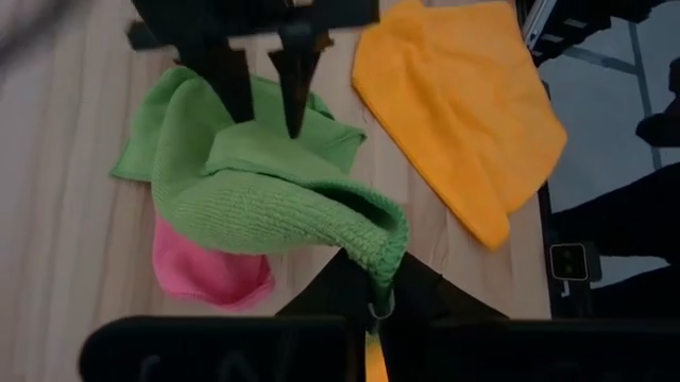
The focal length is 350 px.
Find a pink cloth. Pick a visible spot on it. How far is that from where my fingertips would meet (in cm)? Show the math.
Where the fingertips would meet: pixel (374, 254), depth ≈ 11.0 cm
Pink cloth: pixel (216, 277), depth ≈ 28.3 cm
Ahead = object depth - fingertip depth = 28.3 - 11.0 = 17.3 cm
Right of the fingertips ≈ -11.4 cm
Down from the fingertips ≈ 5.0 cm
Straight-line distance = √(ahead² + right² + down²) = √(17.3² + (-11.4)² + 5.0²) = 21.3 cm
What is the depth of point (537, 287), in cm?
43.6
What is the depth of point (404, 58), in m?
0.421
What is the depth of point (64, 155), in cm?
29.5
